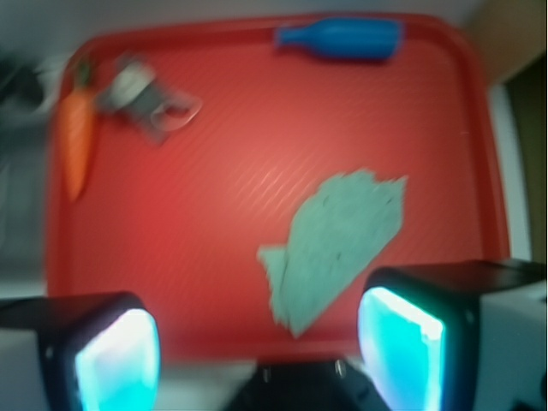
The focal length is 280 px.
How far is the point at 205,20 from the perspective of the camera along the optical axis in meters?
0.262

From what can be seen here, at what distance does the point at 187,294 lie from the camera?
0.791 feet

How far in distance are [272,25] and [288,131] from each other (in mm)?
103

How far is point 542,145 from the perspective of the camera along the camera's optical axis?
0.235 m

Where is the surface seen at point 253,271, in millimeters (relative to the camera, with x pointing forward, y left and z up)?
(242, 6, -53)

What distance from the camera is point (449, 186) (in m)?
0.245

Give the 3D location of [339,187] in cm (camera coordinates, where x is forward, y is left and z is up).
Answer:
(24.7, -6.9, 2.0)

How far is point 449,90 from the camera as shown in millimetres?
255

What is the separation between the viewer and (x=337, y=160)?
0.250 meters

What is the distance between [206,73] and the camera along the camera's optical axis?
262mm

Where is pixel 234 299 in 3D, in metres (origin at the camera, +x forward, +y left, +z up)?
(0.239, 0.022, -0.076)

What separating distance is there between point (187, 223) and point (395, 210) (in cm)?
18.1

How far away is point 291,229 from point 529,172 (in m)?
0.236

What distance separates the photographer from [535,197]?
241 millimetres

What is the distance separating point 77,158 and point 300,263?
217mm

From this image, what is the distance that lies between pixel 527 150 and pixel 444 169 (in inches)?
3.65

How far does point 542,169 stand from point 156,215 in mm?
360

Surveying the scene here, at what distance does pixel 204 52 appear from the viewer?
0.265m
